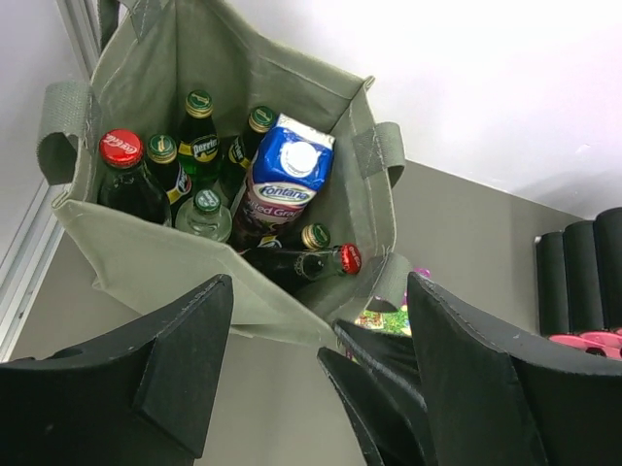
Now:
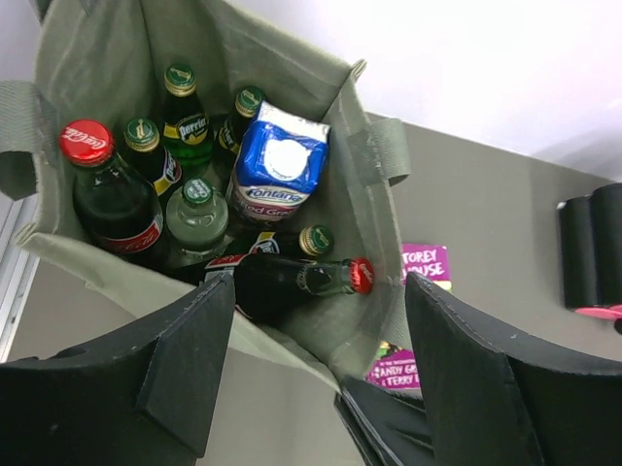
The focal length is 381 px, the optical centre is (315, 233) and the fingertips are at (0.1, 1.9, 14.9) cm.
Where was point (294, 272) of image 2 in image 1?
[293, 260]
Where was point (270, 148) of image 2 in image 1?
[287, 147]
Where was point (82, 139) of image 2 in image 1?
[118, 145]
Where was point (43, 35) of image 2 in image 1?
[105, 52]
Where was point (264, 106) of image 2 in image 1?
[282, 116]
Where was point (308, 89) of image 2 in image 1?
[321, 105]
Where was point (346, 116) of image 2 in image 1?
[354, 120]
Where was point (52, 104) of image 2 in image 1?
[100, 106]
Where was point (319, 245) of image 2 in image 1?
[319, 239]
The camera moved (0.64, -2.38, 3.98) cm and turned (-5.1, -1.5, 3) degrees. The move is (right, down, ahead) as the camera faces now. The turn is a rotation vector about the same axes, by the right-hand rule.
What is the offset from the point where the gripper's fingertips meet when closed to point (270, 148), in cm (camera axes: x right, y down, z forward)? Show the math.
Same point in image 1: (287, 147)
Lens distortion: too large to triangulate
Depth by eye ≈ 30.5 cm
Right of the camera = (x − centre x) × depth / focal length = (270 − 315) × 30.5 / 381 = -3.6 cm
Down from the camera = (y − centre y) × depth / focal length = (148 − 233) × 30.5 / 381 = -6.8 cm
Offset = (right, down, depth) − fingertips = (-3.6, -6.8, 30.5) − (0.1, 1.9, 14.9) = (-3.7, -8.7, 15.6) cm
Would closing now pinch that exact spot? no
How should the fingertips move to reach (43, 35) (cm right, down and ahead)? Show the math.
Same point in image 1: (105, 52)
Lens distortion: small
Without the rotation = (105, 52) rotated by (5.1, 1.5, -3) degrees = (98, 23)
Shift in x = 98 − 43 = 55 px
Pixels from centre = 98 − 315 = -217 px
Depth = (focal length × move right − pixels from centre × move ahead) / shift = (381 × 0.64 − (-217) × 3.98) / 55 = (243.84 − (-863.66)) / 55 = 1107.5 / 55 = 20.1 cm
Right of the camera ≈ -14.6 cm
Down from the camera ≈ -10.6 cm
Offset = (right, down, depth) − fingertips = (-14.6, -10.6, 20.1) − (0.1, 1.9, 14.9) = (-14.7, -12.5, 5.2) cm
Would closing now pinch that exact spot? no
